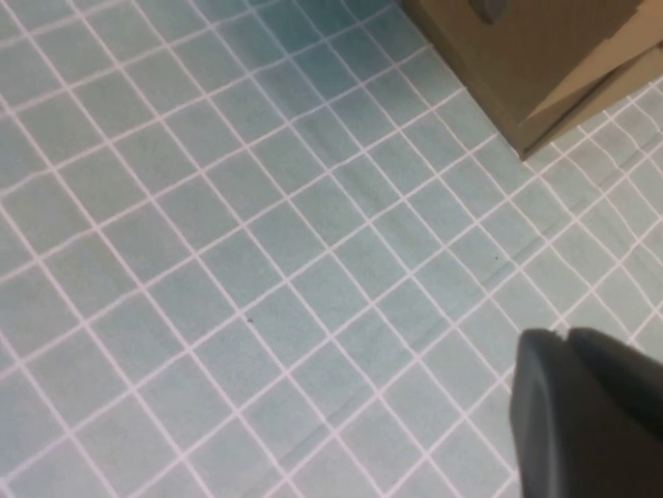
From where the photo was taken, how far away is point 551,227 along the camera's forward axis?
50.3 centimetres

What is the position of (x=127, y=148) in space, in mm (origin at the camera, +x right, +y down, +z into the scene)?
(-130, -72, 421)

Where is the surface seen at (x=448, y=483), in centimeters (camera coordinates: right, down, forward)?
(7.8, 14.3, 39.5)

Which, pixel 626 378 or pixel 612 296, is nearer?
pixel 626 378

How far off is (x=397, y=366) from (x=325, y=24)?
0.285m

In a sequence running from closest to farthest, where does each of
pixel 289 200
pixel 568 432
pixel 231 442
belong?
1. pixel 568 432
2. pixel 231 442
3. pixel 289 200

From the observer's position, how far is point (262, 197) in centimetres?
43.6

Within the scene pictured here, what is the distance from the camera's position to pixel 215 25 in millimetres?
481

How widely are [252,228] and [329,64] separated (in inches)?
6.41

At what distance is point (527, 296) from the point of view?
0.470m

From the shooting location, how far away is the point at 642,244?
1.722 ft

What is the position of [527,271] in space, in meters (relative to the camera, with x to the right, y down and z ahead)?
(0.156, 0.012, 0.479)

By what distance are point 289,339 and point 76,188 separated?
0.545 ft

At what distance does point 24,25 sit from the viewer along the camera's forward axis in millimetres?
434

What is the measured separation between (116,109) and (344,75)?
17.9 cm

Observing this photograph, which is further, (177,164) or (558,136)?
(558,136)

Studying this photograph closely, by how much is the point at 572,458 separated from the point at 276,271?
351 millimetres

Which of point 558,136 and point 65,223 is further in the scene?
point 558,136

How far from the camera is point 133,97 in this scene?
43.7 centimetres

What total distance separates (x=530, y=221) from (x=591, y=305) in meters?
0.078

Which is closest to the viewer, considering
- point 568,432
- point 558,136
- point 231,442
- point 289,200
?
point 568,432

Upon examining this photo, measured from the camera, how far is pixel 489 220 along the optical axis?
19.21 inches

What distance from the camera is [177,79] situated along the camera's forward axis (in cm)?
45.3
